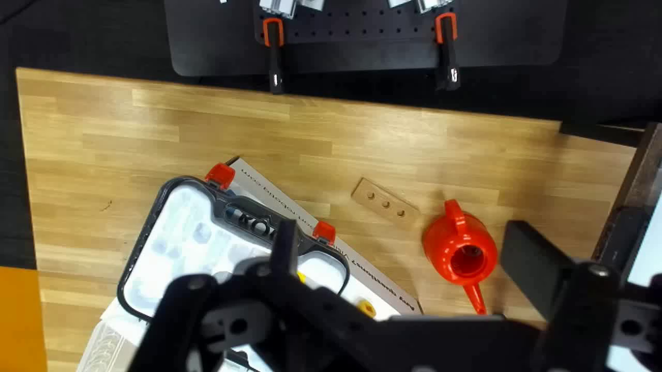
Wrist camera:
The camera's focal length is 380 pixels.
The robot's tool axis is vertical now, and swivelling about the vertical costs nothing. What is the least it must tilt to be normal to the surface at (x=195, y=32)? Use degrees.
1

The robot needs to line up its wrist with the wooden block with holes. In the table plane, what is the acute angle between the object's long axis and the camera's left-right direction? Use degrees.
31

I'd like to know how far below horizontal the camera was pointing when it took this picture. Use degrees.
75

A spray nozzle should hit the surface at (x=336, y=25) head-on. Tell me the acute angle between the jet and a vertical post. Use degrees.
4

